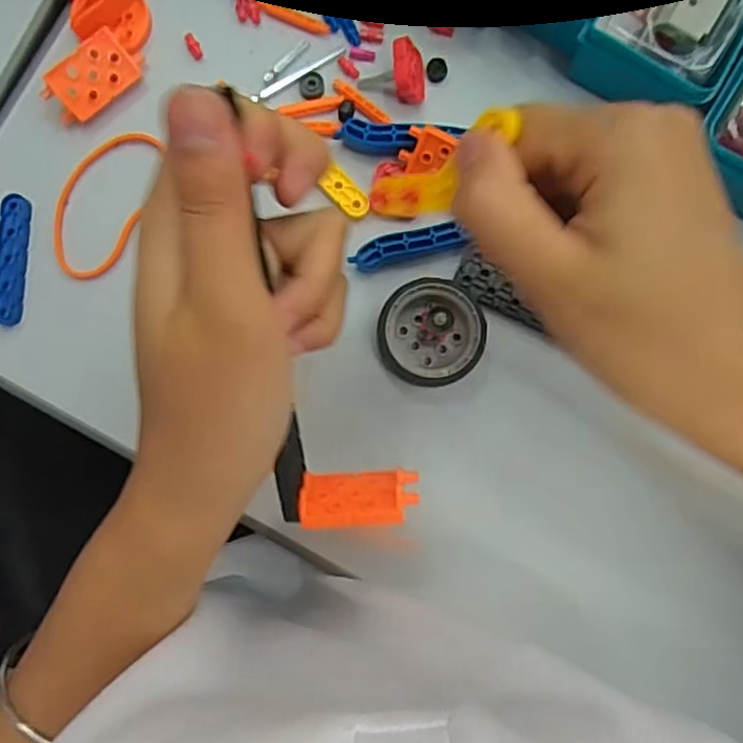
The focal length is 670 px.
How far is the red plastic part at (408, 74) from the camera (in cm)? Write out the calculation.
Edges: (408, 37), (408, 104)
Real size ~ 3.2 cm
Apparent size = 104 - 37 = 67 px
Depth = focal length * real size / apparent size = 670 * 3.2 / 67 = 32.0 cm
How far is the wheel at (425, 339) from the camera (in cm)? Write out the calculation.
Edges: (376, 332), (487, 332)
Real size ~ 5.2 cm
Apparent size = 487 - 376 = 111 px
Depth = focal length * real size / apparent size = 670 * 5.2 / 111 = 31.4 cm
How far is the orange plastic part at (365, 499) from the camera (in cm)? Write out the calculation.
Edges: (299, 502), (419, 498)
Real size ~ 4.5 cm
Apparent size = sqrt((419 - 299)**2 + (502 - 498)**2) = 120 px
Depth = focal length * real size / apparent size = 670 * 4.5 / 120 = 25.1 cm
